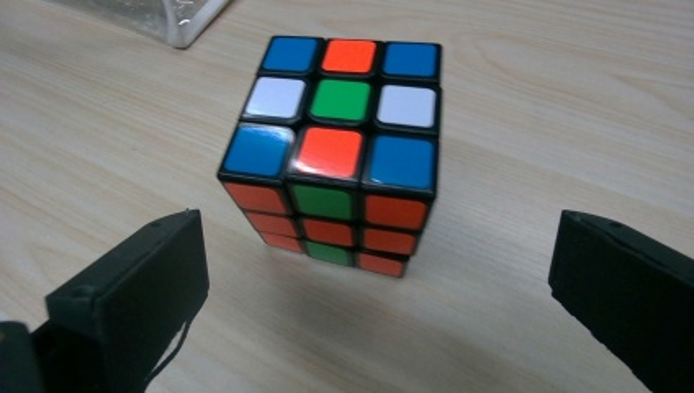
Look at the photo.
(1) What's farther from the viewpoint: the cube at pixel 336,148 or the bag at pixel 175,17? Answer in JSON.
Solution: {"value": "bag"}
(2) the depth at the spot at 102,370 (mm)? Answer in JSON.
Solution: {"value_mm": 54}
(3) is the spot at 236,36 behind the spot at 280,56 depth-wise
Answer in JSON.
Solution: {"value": true}
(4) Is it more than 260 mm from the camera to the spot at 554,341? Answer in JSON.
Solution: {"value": false}
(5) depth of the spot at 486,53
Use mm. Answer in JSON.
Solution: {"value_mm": 189}
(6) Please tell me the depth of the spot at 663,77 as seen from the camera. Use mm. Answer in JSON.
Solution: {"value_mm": 172}
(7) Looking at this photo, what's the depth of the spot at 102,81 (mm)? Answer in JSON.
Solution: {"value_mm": 197}
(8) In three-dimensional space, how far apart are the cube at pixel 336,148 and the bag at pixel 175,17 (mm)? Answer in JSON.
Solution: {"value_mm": 188}
